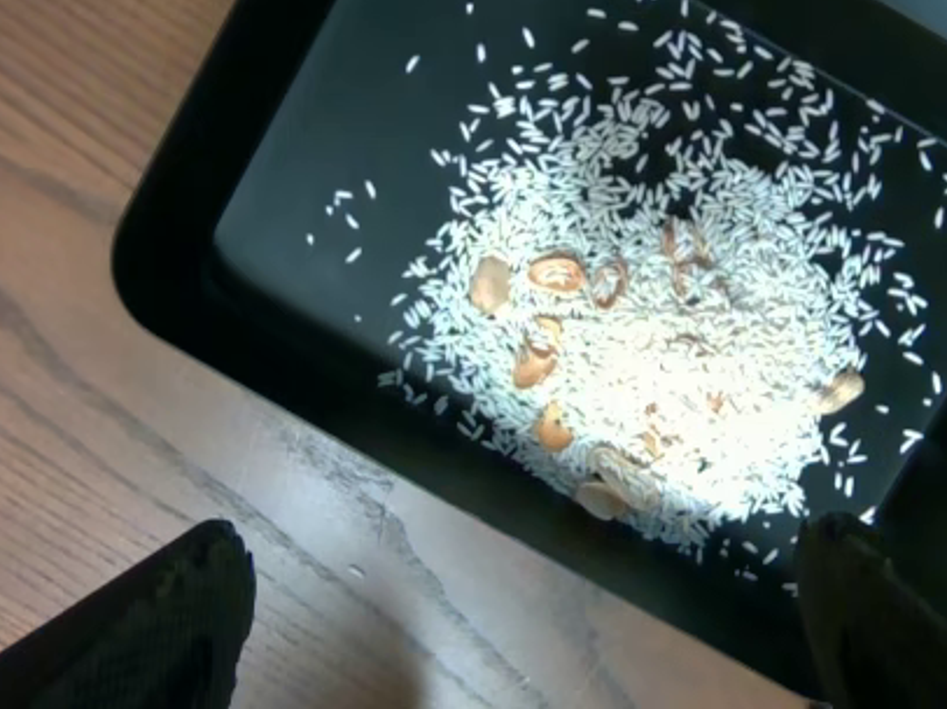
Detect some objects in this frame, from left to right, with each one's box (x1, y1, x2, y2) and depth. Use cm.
brown nut: [469, 257, 513, 315]; 25.7 cm
brown nut: [513, 348, 557, 389]; 25.7 cm
brown nut: [529, 254, 585, 294]; 25.6 cm
brown nut: [534, 401, 574, 452]; 25.8 cm
brown nut: [574, 480, 630, 520]; 25.8 cm
brown nut: [590, 257, 630, 310]; 25.6 cm
brown nut: [814, 371, 865, 415]; 25.5 cm

